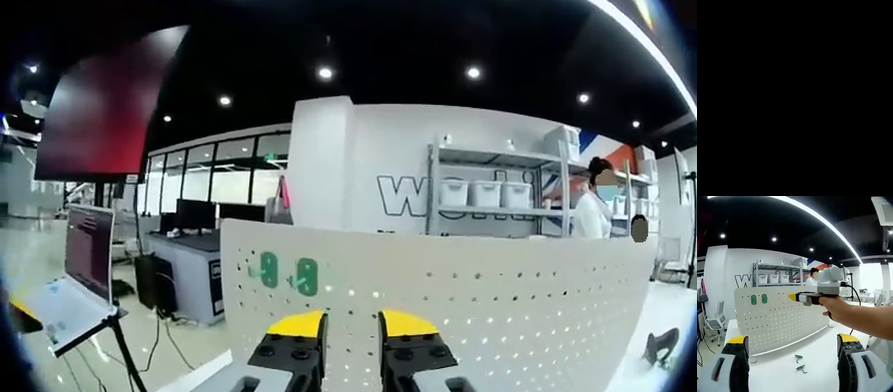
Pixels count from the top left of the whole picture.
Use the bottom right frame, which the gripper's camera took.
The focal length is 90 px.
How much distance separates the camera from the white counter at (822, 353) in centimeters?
38 cm
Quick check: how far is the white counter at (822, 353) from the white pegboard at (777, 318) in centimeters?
32 cm
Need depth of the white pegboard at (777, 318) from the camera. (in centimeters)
43 cm
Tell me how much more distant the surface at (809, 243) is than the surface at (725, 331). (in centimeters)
137 cm
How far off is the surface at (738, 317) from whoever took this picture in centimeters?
32 cm
